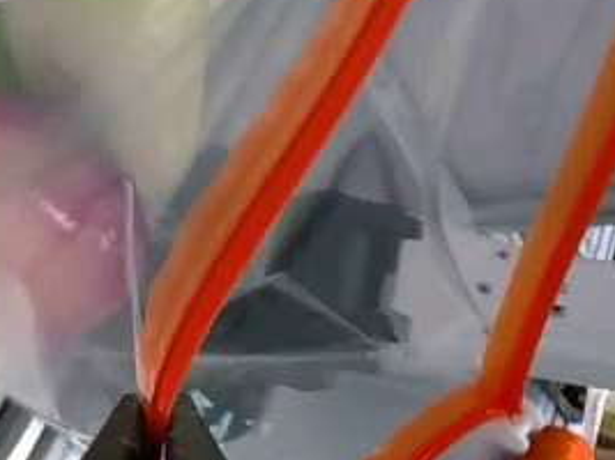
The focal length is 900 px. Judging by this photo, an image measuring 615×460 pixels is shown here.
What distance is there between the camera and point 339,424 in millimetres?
623

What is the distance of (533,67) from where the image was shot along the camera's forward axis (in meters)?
0.689

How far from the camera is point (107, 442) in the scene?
0.114 metres

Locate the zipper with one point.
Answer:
(302, 113)

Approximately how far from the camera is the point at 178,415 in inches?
5.04

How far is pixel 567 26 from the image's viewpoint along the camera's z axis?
65.4cm

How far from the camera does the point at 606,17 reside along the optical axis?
64.2 cm

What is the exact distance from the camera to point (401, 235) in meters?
0.418
